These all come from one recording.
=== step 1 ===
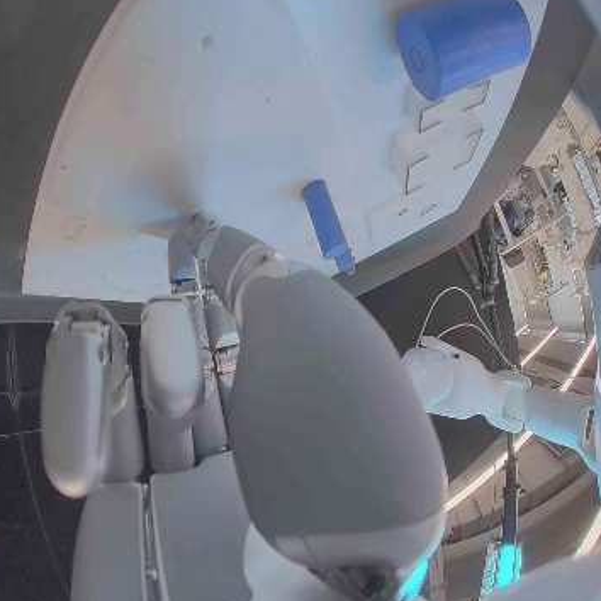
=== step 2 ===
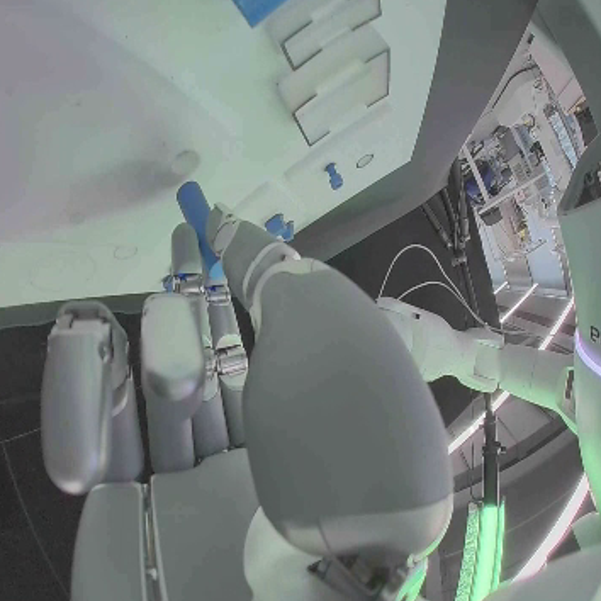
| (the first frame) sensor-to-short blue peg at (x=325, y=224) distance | 5.2 inches |
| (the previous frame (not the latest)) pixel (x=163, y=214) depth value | 4.5 inches |
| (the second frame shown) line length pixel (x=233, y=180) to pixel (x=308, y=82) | 3.6 inches |
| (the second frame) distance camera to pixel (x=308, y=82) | 4.2 inches |
